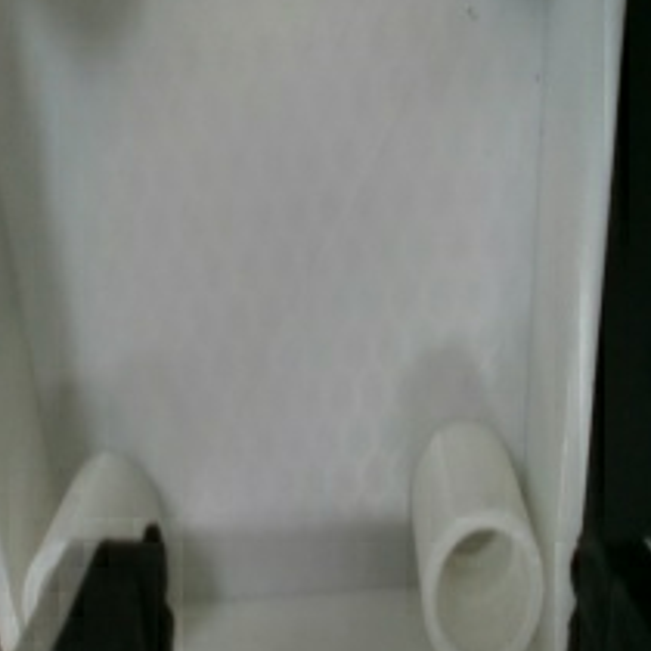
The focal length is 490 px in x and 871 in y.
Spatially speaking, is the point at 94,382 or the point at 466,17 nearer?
the point at 466,17

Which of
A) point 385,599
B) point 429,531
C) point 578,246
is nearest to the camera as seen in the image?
point 578,246

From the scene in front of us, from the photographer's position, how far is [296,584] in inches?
6.62

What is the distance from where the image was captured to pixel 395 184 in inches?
5.38

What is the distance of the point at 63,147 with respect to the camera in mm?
138

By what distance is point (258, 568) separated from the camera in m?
0.17

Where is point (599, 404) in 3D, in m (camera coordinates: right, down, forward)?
(0.086, 0.014, 0.152)

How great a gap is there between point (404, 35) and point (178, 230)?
2.77 inches

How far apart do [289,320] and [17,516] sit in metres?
0.09

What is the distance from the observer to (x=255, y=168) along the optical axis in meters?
0.14

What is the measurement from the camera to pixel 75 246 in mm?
144

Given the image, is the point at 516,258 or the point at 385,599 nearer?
the point at 516,258

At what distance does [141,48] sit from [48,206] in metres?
0.04

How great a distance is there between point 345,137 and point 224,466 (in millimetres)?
71

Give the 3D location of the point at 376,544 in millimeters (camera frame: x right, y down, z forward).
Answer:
(17, 41, 163)

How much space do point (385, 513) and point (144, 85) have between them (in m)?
0.10

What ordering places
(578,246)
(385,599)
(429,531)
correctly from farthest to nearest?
(385,599) > (429,531) > (578,246)

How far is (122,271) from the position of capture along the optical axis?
14.5cm

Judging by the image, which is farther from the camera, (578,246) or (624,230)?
(624,230)

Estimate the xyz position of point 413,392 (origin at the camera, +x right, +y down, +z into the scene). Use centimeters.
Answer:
(2.7, 1.2, 15.0)

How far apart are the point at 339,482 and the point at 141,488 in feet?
0.21

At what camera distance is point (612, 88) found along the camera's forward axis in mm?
106

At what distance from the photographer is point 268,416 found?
15.4cm
